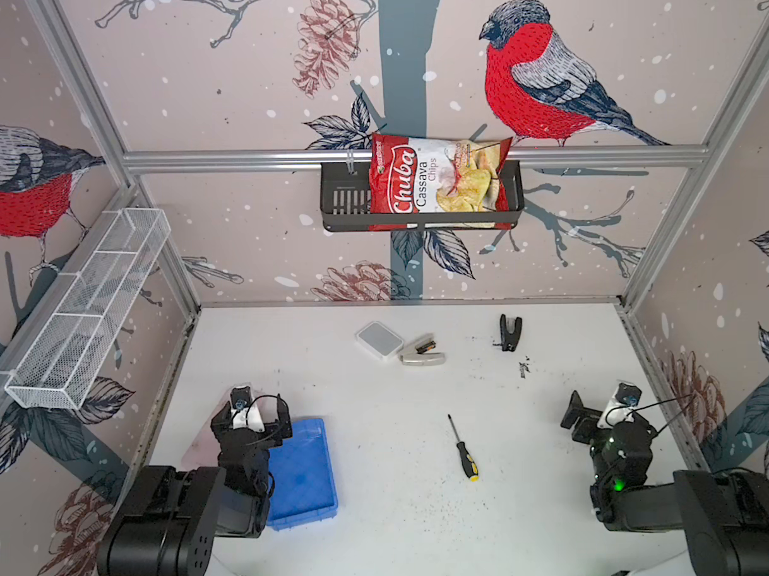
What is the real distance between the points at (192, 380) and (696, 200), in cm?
121.7
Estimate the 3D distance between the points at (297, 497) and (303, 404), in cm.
21.8
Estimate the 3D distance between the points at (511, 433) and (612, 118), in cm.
67.1
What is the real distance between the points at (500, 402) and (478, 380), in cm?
7.1
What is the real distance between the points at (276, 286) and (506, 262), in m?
0.610
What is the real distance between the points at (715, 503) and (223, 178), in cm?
102.4
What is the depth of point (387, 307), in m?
1.280
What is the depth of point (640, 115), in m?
0.907
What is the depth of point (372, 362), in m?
1.115
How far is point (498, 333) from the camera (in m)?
1.173
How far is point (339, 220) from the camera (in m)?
0.939
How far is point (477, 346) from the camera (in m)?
1.143
